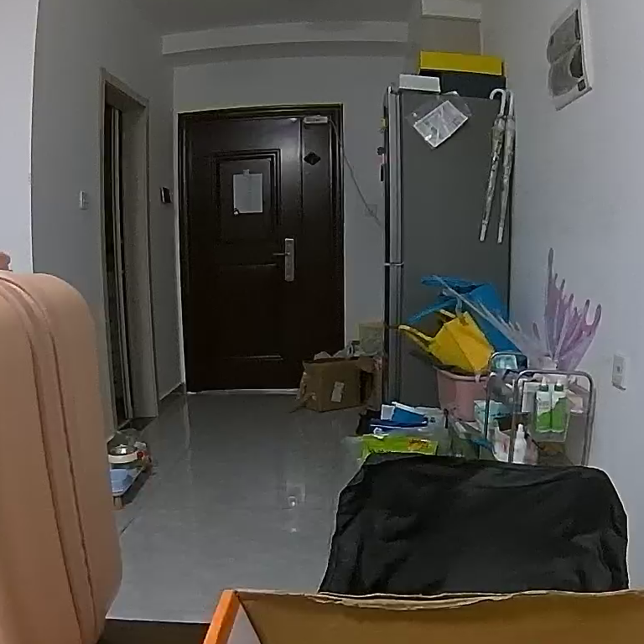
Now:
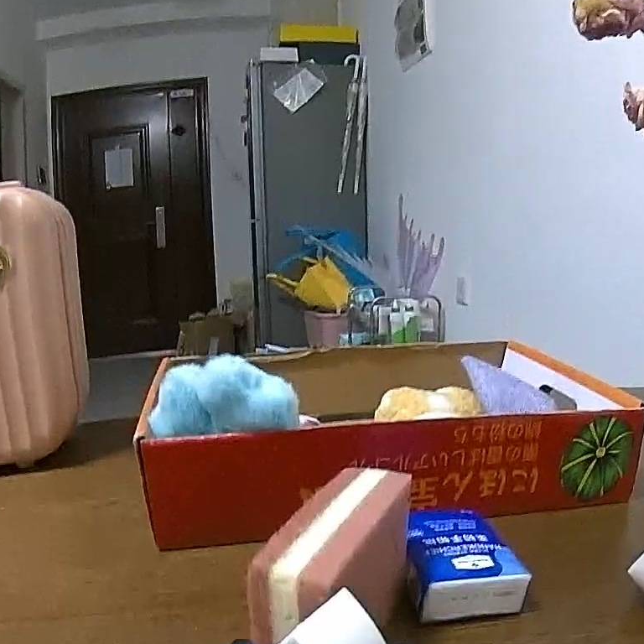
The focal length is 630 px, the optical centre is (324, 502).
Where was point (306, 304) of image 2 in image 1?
[440, 362]
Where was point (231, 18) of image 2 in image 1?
[368, 44]
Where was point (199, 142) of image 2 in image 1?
[333, 173]
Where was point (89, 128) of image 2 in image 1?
[217, 150]
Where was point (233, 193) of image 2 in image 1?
[367, 229]
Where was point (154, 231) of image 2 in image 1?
[282, 262]
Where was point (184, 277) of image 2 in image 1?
[311, 314]
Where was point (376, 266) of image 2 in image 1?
[522, 331]
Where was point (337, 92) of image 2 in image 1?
[482, 129]
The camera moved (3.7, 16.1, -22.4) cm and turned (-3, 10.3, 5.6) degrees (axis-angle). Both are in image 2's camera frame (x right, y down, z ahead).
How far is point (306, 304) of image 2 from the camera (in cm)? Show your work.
In image 1: (440, 362)
Lens distortion: too large to triangulate
Depth by eye ≈ 269.5 cm
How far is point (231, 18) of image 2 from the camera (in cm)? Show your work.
In image 1: (368, 44)
Lens distortion: too large to triangulate
Depth by eye ≈ 350.5 cm
